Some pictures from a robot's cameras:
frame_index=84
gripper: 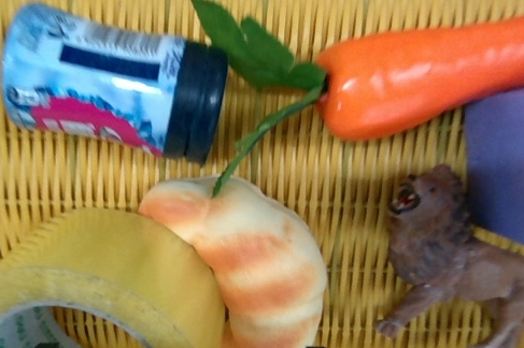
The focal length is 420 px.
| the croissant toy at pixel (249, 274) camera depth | 177 mm |
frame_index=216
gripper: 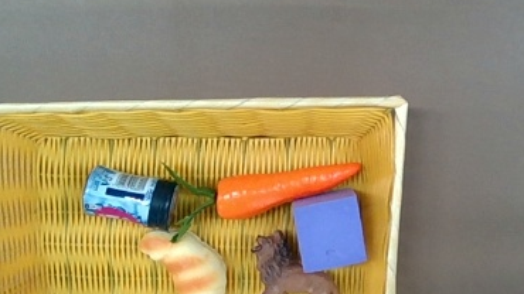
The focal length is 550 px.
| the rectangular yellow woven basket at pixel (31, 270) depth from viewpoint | 554 mm |
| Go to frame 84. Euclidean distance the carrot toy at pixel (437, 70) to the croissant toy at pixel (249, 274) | 111 mm |
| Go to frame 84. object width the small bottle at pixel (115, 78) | 41 mm |
